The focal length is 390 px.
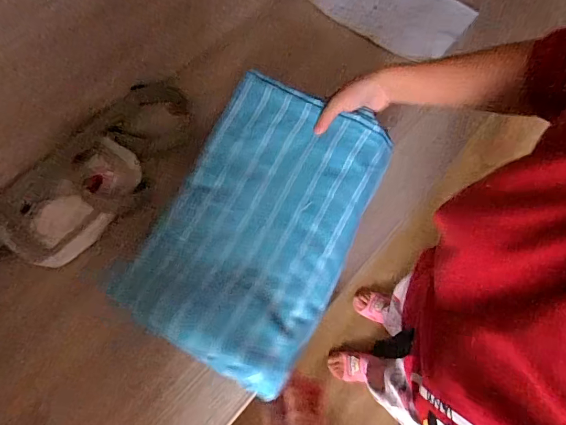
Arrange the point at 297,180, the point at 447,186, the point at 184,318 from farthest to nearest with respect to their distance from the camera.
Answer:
the point at 447,186 > the point at 297,180 > the point at 184,318

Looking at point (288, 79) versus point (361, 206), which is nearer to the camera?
point (361, 206)

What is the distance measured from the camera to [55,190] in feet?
1.972

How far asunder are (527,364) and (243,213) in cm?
39.9

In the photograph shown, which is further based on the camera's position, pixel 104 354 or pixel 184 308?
pixel 104 354

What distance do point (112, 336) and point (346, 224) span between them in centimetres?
37.7

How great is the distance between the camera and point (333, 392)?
1.263m

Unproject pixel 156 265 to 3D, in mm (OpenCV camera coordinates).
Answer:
(-175, 73, 544)

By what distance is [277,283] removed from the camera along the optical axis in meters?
0.517

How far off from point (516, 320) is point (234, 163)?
16.67 inches

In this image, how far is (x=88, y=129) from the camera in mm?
636

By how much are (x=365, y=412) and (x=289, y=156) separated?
3.303 ft

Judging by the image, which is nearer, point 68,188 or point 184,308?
point 184,308

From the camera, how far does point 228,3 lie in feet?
2.447

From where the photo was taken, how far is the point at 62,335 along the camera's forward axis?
576mm

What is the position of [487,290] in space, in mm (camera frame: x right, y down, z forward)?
(149, 57, 282)

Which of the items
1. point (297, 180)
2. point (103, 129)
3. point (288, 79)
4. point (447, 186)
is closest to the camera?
point (297, 180)

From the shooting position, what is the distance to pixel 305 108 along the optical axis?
0.565 metres

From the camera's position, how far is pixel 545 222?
24.8 cm

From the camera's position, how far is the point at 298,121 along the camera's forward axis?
567mm

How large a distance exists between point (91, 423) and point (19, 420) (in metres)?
0.096

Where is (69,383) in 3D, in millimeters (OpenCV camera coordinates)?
(-301, 242, 558)

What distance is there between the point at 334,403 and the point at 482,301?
1.100 metres
